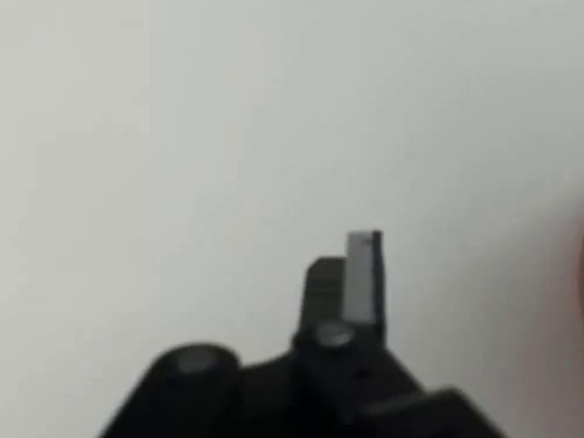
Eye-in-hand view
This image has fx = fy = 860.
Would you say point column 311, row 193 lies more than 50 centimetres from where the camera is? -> nope
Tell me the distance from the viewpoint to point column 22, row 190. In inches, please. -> It's 9.7 inches away.
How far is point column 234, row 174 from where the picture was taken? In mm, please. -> 230 millimetres, roughly.
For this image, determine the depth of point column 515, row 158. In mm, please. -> Roughly 212 millimetres from the viewpoint.
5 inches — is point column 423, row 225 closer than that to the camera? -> nope
